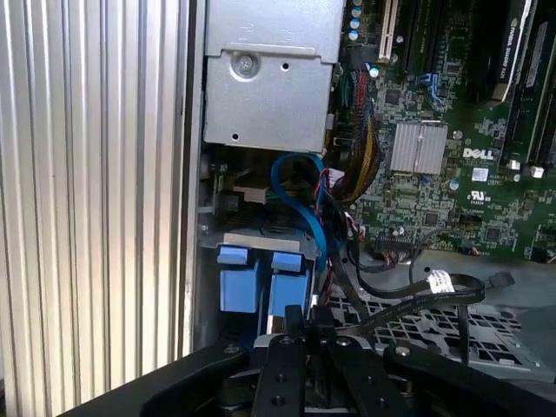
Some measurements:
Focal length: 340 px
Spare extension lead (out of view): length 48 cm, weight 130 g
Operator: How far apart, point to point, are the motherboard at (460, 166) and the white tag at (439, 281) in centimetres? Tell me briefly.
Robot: Roughly 13.5 cm.
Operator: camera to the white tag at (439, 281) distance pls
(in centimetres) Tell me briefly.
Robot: 21.8 cm, roughly.
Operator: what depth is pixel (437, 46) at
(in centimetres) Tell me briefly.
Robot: Close to 28.2 cm.
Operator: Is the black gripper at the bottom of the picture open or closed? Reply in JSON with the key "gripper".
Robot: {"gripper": "closed"}
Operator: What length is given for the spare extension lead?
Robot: 48 cm
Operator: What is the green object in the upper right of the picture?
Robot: It is a computer circuit board.
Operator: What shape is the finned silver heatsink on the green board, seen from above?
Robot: Roughly square
